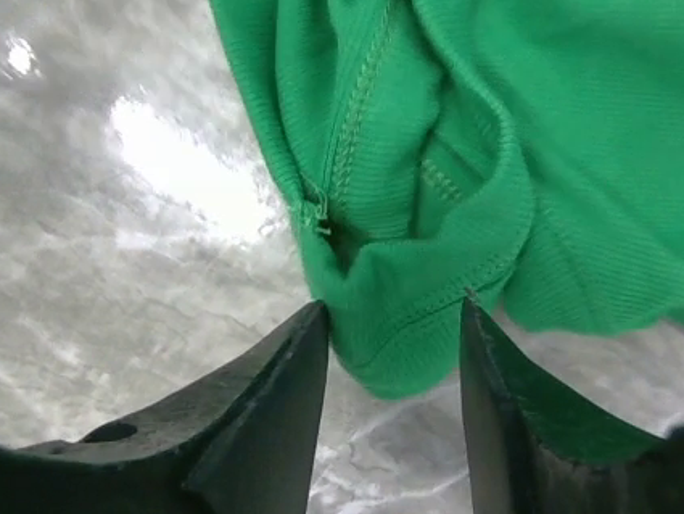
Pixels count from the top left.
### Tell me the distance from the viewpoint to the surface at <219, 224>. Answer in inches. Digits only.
7.2

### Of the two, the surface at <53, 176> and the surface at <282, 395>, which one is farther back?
surface at <53, 176>

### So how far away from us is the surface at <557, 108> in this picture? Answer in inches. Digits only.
6.6

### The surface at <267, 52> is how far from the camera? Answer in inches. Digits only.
6.6

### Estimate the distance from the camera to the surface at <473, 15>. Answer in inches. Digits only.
6.4

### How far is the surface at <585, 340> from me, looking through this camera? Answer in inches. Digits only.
7.1

